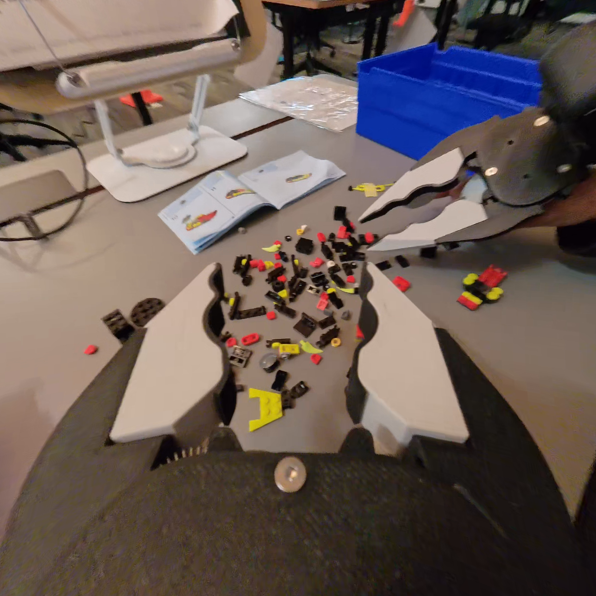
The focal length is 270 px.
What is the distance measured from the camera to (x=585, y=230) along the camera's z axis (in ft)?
0.865

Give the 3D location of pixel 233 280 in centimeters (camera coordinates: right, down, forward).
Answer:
(-7.0, -1.9, 28.4)

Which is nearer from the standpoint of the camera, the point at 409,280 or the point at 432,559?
the point at 432,559

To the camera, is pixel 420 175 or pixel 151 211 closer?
pixel 420 175

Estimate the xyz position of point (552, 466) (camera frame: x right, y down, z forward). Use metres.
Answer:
(0.172, 0.114, 0.184)

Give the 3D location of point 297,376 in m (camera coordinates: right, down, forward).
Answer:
(-0.001, 0.065, 0.222)

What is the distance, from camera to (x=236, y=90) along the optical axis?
2663 millimetres

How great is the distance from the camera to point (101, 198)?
376 mm

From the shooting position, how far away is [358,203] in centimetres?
36.7

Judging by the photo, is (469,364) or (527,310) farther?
(527,310)

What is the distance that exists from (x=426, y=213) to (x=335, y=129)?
0.280 meters

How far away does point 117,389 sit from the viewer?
0.070m

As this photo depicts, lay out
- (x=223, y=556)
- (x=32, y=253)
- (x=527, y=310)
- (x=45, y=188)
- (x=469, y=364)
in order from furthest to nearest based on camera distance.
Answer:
1. (x=45, y=188)
2. (x=32, y=253)
3. (x=527, y=310)
4. (x=469, y=364)
5. (x=223, y=556)

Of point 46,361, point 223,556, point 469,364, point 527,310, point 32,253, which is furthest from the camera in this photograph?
point 32,253

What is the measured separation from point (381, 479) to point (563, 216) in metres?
0.292

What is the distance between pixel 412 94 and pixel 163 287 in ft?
1.392

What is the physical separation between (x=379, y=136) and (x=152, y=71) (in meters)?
0.349

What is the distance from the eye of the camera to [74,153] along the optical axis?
45.6cm

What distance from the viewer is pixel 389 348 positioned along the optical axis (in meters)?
0.084

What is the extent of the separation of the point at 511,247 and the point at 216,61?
421 millimetres

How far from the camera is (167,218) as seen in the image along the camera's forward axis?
343 mm

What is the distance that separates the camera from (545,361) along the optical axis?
228 millimetres

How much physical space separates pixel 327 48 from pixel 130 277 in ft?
15.647
